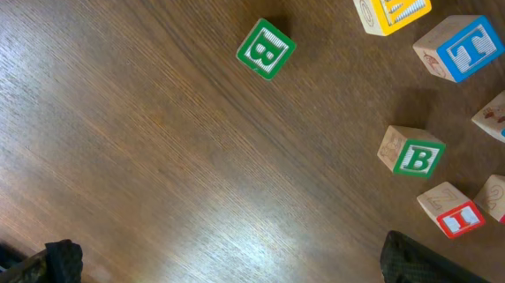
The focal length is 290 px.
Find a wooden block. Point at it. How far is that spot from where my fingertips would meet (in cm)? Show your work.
Where the fingertips would meet: at (219, 254), depth ≈ 9.5 cm
Wooden block: at (461, 46), depth ≈ 18.1 cm
Ahead = object depth - fingertip depth = 18.1 - 9.5 = 8.6 cm
Right of the fingertips ≈ 15.3 cm
Down from the fingertips ≈ -10.2 cm
Straight-line distance = √(ahead² + right² + down²) = √(8.6² + 15.3² + (-10.2)²) = 20.3 cm
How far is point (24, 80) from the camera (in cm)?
24.7
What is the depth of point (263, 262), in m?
0.317
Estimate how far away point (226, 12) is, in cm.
21.1
